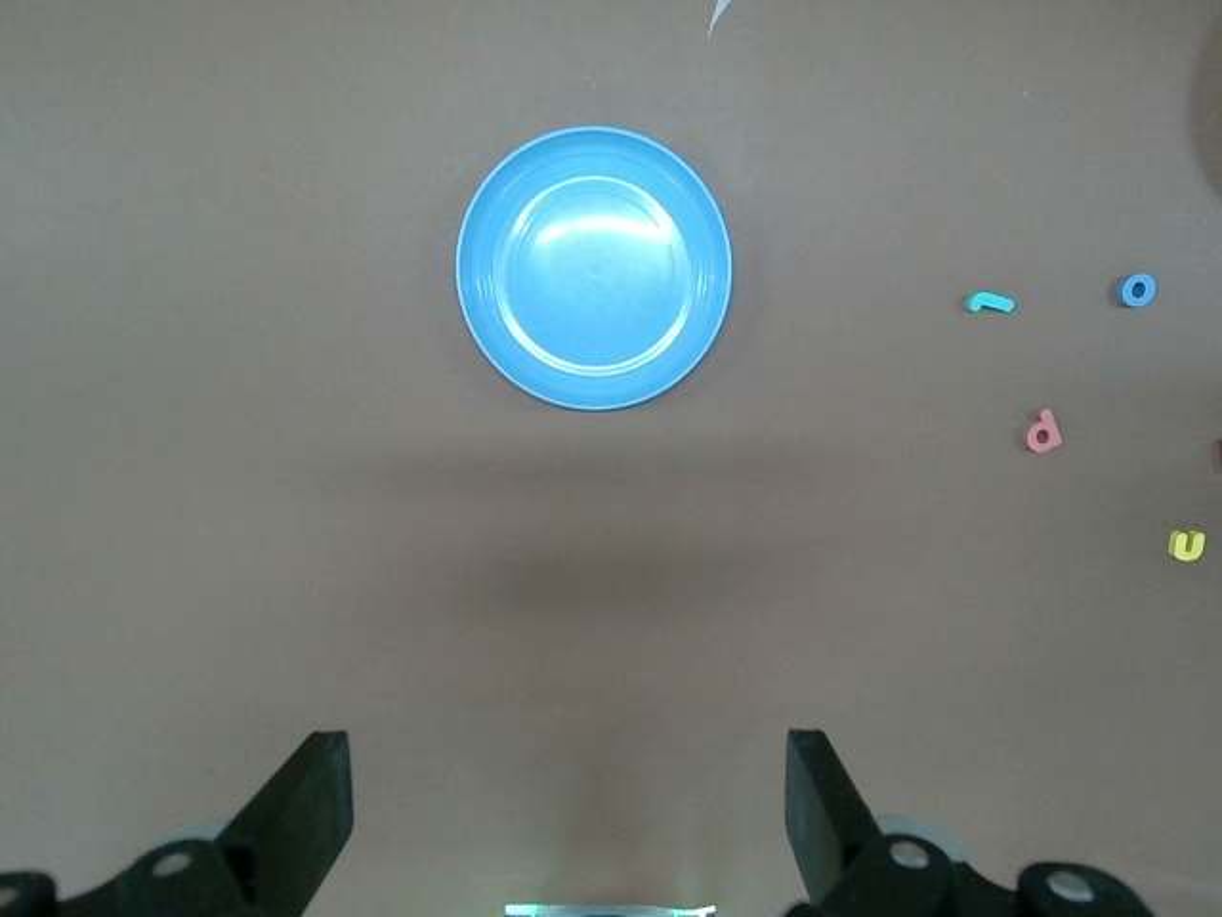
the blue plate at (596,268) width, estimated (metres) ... 0.197
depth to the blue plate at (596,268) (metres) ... 0.547
